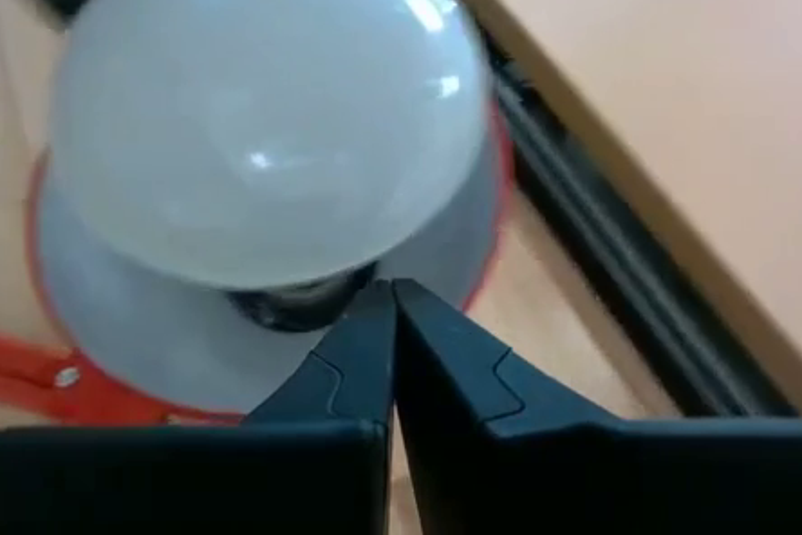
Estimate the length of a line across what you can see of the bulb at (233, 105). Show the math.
Actual size ≈ 9.8 cm
Opposite edges: (53, 105), (484, 105)
Size in pixels = 484 - 53 = 431 px
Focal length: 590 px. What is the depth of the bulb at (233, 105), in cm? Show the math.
Distance = focal length · actual size / size in pixels = 590 · 9.8 / 431 = 13.4 cm
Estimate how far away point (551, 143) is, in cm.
35.7
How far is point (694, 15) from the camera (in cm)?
49.6
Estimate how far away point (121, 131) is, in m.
0.13
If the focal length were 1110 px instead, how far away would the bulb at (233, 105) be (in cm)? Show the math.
Distance = focal length · actual size / size in pixels = 1110 · 9.8 / 431 = 25.2 cm
